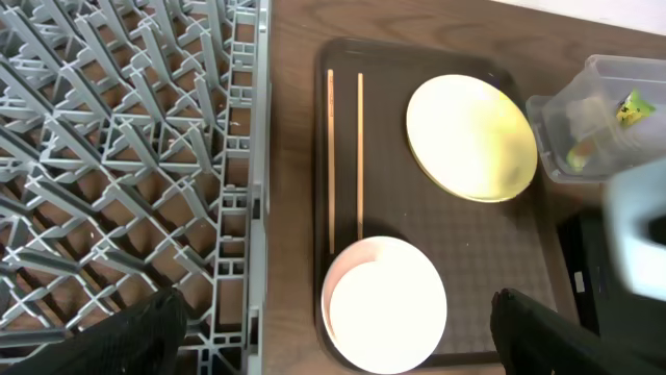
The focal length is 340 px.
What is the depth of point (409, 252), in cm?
32.8
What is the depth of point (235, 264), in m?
0.328
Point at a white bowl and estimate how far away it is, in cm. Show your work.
Position in the image: (385, 305)
Edges: (321, 305), (446, 305)
Size in pixels = 446 - 321 = 125 px
Real size ≈ 11.7 cm
Distance from the camera = focal length × real size / size in pixels = 340 × 11.7 / 125 = 31.8 cm
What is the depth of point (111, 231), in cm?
31.4
